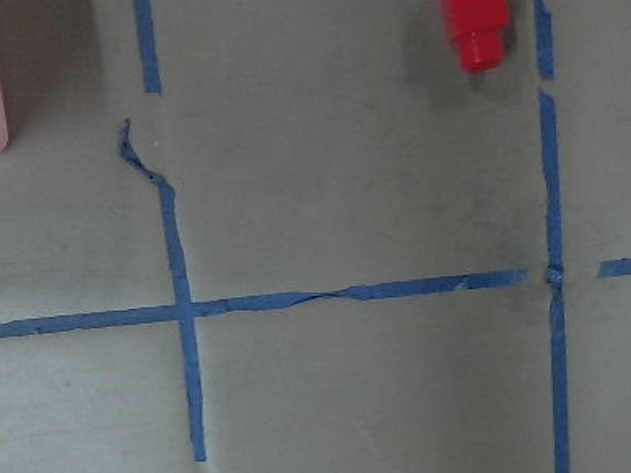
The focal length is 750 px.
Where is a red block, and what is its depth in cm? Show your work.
Position in the image: (475, 5)
Endpoints: (446, 22), (510, 10)
Size in the image = √((510 − 446)² + (22 − 10)²) = 65 px
Actual size ≈ 3.6 cm
Distance = focal length × actual size ÷ size in the image = 750 × 3.6 ÷ 65 = 41.5 cm
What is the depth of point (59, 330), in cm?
48.2
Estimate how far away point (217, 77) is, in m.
0.454
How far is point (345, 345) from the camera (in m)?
0.487
